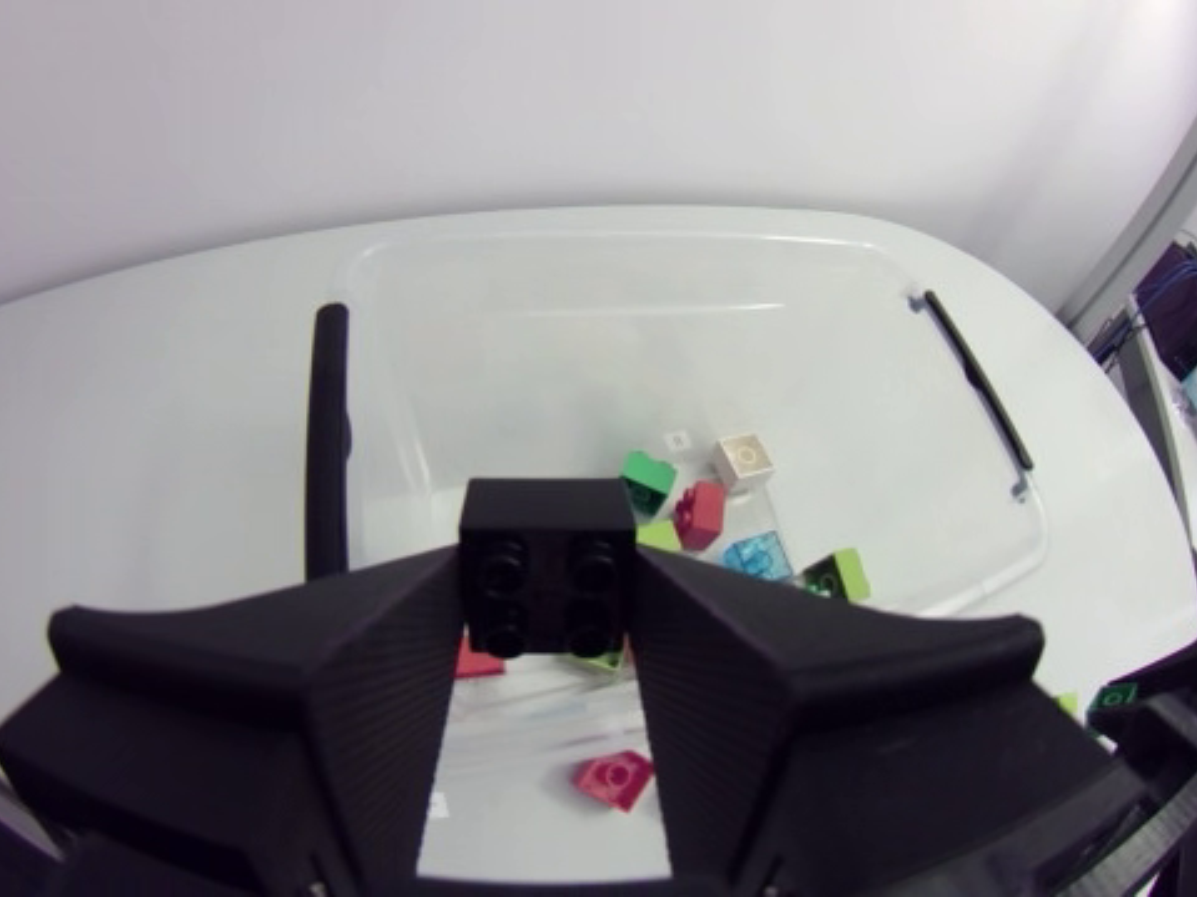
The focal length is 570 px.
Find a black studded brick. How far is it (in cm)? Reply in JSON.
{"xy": [547, 561], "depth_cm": 9.8}
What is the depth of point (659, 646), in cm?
7.9
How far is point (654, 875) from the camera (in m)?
0.23
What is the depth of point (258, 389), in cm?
37.1
